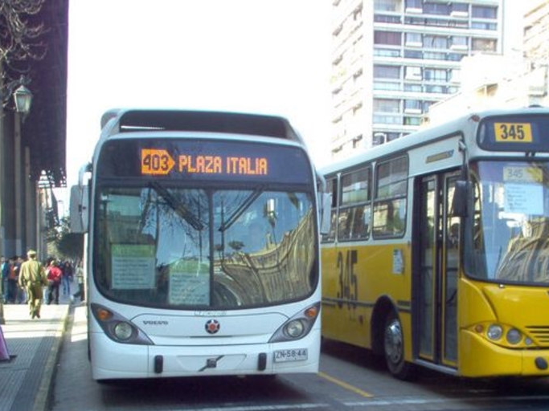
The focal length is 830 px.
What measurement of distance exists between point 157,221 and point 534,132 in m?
4.25

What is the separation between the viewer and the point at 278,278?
30.4 ft

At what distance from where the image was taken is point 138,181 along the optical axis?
30.0ft

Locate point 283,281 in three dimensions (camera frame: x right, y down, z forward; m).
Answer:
(0.10, 0.85, 9.28)

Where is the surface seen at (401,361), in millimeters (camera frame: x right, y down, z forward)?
(1670, 2056, 10798)

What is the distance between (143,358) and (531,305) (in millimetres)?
4090

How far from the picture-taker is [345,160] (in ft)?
44.5

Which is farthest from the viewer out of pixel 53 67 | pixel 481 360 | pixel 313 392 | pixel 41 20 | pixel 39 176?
pixel 39 176

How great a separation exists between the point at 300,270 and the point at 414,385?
8.68ft

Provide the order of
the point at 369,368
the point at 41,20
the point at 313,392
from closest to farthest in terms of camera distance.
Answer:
the point at 313,392 → the point at 369,368 → the point at 41,20

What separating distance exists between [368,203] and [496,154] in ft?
12.2

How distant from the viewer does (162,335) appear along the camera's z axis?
347 inches

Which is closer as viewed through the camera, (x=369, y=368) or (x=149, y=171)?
(x=149, y=171)

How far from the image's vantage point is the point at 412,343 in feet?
33.8

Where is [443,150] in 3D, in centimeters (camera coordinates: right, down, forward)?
(201, -65, 975)

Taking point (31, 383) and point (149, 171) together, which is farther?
point (31, 383)

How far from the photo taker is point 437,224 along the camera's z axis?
985 centimetres

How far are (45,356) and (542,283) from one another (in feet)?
27.8

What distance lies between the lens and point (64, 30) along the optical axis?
33424mm

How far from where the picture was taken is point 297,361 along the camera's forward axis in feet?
30.0

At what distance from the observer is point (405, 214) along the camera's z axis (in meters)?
10.7

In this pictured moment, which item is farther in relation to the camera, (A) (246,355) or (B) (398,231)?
(B) (398,231)

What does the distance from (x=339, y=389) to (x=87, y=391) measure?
333 cm
